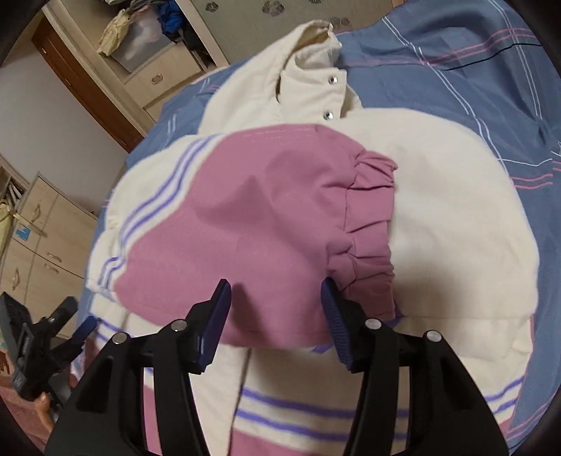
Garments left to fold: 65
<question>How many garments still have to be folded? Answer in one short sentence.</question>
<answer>There are 65 garments left to fold.</answer>
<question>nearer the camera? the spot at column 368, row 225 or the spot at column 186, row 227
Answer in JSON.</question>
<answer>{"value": "spot at column 368, row 225"}</answer>
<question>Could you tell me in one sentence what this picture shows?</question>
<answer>Black robot fingers are above a rumpled pink and cream striped piece of fabric lying on a blue striped cloth, with drawers in the background.</answer>
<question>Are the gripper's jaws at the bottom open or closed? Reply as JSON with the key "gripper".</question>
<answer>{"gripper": "open"}</answer>
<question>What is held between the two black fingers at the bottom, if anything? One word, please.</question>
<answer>Nothing</answer>
